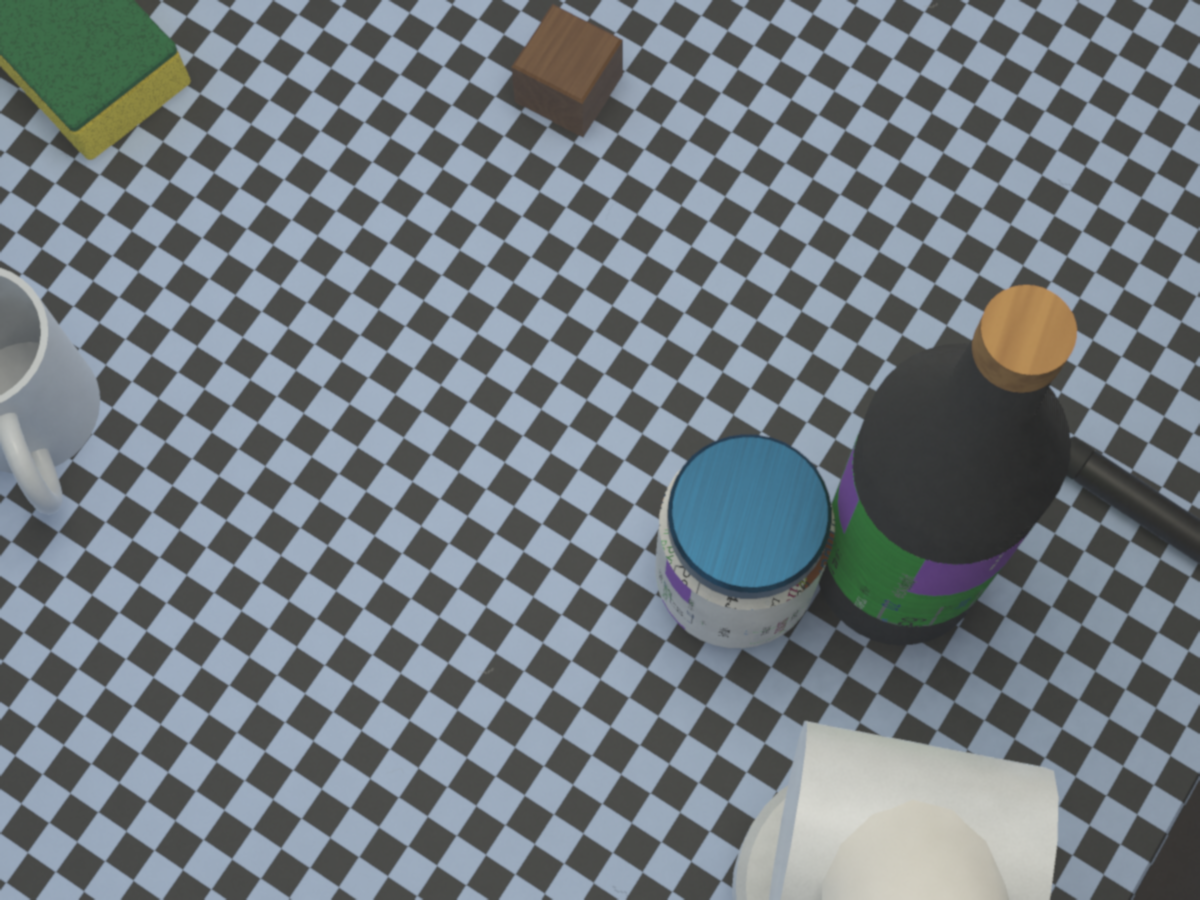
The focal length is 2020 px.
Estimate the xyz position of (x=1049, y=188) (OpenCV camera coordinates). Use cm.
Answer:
(21.7, -12.6, 97.6)

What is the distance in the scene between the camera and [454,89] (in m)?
0.993

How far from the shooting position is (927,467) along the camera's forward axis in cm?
71.3

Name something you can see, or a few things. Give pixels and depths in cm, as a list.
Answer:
- block (567, 70): 95.3 cm
- bottle (951, 472): 70.7 cm

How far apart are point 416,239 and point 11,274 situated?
19.5 centimetres

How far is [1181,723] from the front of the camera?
89.9 cm

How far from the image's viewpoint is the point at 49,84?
3.127 feet

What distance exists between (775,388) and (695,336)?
45 mm

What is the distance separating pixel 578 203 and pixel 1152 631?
0.334 m

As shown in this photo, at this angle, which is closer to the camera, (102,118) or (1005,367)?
(1005,367)

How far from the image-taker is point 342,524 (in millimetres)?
928

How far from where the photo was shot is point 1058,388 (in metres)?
0.945

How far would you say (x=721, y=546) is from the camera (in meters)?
0.817

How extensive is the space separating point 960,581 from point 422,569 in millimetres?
256

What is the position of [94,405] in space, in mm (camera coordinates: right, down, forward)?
(-234, -21, 936)

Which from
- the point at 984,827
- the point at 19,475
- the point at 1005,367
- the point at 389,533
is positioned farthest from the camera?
the point at 389,533

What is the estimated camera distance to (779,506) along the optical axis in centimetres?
82.2

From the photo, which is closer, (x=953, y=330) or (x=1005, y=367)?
(x=1005, y=367)
